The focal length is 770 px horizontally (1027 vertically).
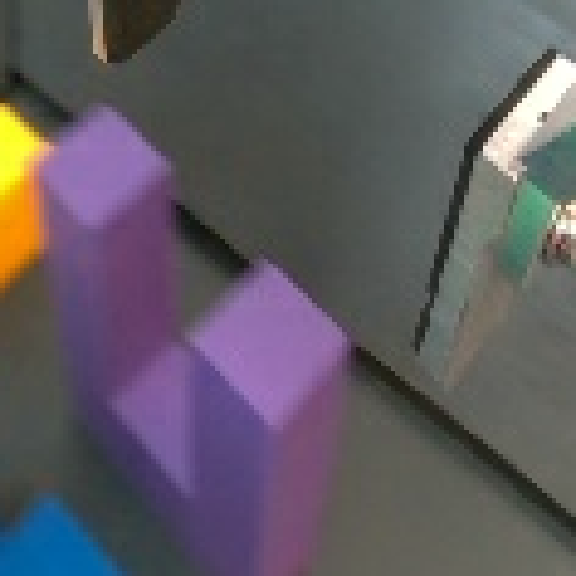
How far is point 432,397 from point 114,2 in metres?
0.206

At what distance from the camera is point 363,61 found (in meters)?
0.318

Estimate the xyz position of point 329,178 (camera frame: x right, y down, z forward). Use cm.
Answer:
(1.7, -3.4, 32.4)

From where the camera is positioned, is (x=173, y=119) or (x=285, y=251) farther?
(x=173, y=119)

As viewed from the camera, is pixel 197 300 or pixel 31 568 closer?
pixel 31 568

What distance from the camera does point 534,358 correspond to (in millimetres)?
293

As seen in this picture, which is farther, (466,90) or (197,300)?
(197,300)

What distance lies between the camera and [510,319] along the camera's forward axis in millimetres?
297

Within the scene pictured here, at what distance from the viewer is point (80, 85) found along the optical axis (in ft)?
1.223

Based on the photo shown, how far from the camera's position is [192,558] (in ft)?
0.889

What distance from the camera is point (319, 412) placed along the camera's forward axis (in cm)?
20.7

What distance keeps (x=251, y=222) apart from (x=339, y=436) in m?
0.082

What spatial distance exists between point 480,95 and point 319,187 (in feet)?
0.228

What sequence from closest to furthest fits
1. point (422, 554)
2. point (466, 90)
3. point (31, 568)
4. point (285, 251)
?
point (31, 568), point (422, 554), point (466, 90), point (285, 251)

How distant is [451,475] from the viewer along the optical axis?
0.301 metres

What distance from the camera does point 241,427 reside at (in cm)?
19.7

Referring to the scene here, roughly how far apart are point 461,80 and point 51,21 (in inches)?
8.06

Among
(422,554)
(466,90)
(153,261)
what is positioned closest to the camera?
(153,261)

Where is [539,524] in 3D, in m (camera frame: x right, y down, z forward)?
(0.094, 0.067, 0.294)

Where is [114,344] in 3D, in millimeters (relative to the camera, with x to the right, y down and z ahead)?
(-57, 14, 247)

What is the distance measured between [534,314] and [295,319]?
12.8cm

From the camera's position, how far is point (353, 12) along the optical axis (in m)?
0.319

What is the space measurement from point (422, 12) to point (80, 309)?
0.162 m
